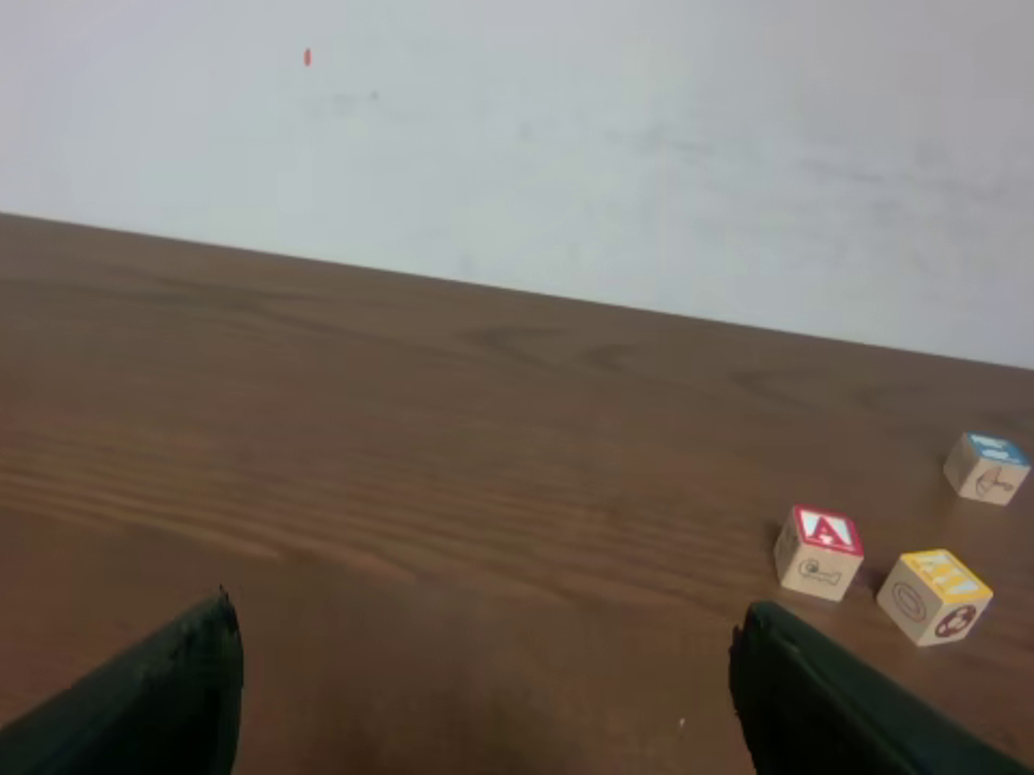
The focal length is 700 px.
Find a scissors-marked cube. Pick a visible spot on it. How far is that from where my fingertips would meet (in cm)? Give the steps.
Where the fingertips would meet: at (482, 637), depth ≈ 9.5 cm
Scissors-marked cube: at (931, 595), depth ≈ 31.0 cm
Forward = object depth - fingertip depth = 31.0 - 9.5 = 21.5 cm
Right of the fingertips ≈ 19.9 cm
Down from the fingertips ≈ 5.8 cm
Total distance = √(forward² + right² + down²) = √(21.5² + 19.9² + 5.8²) = 29.9 cm
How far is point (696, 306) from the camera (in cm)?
60.2
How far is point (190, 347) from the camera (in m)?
0.465
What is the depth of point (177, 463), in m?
0.365
